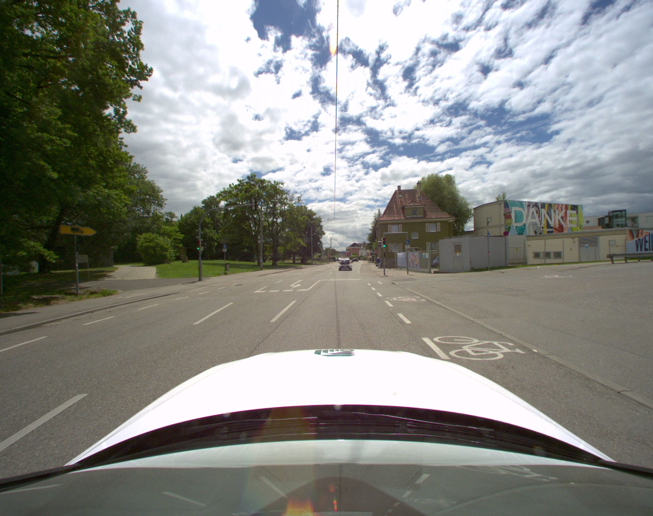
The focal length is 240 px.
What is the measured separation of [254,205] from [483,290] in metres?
16.5

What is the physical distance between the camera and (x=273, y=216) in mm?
43292

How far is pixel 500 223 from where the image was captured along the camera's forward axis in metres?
41.0

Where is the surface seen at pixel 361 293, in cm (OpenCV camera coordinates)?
(139, 163, 1108)

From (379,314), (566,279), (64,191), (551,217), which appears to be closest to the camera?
(379,314)

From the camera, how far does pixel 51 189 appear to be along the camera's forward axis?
381 inches

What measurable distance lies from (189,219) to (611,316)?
72912 millimetres

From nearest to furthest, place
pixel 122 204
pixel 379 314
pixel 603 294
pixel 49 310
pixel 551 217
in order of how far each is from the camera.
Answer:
pixel 379 314, pixel 603 294, pixel 49 310, pixel 122 204, pixel 551 217

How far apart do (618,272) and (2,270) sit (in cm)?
3095

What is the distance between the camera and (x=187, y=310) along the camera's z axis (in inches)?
332

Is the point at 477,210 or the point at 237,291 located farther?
the point at 477,210

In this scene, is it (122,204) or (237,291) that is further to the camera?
(122,204)

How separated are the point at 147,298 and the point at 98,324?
505cm

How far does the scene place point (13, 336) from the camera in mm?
6003

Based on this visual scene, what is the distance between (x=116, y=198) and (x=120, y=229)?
10240mm

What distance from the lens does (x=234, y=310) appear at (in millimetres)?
7874

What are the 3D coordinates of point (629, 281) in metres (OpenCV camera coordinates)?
(11.44, 0.95, 9.36)

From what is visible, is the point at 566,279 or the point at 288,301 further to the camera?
the point at 566,279

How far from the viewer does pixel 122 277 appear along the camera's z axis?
2343cm

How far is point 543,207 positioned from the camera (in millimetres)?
43083

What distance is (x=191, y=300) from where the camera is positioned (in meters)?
10.5

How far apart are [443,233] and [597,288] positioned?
1098 inches

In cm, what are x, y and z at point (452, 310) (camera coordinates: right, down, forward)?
(343, 150, 689)
